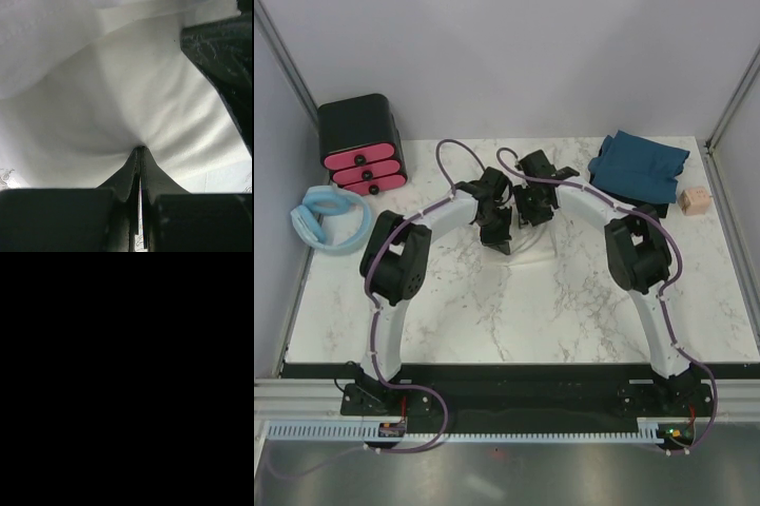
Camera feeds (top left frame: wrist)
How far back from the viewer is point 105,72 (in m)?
0.105

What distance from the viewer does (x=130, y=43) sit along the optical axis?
10.0 cm

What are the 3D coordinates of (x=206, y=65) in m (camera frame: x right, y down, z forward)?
(0.035, -0.026, 0.087)

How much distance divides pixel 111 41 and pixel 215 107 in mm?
80

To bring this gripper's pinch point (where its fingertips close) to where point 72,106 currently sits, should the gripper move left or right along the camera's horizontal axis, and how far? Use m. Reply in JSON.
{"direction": "left", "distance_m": 0.039}

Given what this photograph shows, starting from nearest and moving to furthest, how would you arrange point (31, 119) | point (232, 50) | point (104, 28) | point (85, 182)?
point (232, 50) < point (104, 28) < point (31, 119) < point (85, 182)

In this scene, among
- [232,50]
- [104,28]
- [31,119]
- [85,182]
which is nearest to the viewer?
[232,50]

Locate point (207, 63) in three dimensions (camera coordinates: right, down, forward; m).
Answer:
(0.035, -0.027, 0.086)

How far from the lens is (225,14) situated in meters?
0.105

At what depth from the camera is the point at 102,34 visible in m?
0.095

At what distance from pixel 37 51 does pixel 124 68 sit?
0.041 meters

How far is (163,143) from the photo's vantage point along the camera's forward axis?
14.5 cm

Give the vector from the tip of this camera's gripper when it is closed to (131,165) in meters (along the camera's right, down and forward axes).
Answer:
(-0.008, 0.001, -0.043)

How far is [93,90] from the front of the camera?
110mm

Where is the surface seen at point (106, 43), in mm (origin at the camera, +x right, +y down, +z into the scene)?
(-9, -39, 98)

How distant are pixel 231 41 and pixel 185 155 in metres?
0.107

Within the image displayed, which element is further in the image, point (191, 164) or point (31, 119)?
point (191, 164)

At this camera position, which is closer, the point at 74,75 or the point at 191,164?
the point at 74,75

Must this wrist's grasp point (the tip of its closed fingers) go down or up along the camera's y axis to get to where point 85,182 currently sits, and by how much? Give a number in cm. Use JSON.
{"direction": "down", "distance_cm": 2.1}

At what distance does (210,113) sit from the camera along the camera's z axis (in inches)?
5.28

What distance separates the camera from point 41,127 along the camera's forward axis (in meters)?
0.118

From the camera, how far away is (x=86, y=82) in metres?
0.107

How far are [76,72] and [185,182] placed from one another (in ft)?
0.473

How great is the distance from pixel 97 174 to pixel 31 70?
8.4 cm

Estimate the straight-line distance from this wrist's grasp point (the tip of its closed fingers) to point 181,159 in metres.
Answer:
0.036

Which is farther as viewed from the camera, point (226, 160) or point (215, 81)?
point (226, 160)

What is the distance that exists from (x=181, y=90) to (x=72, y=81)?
0.202 ft
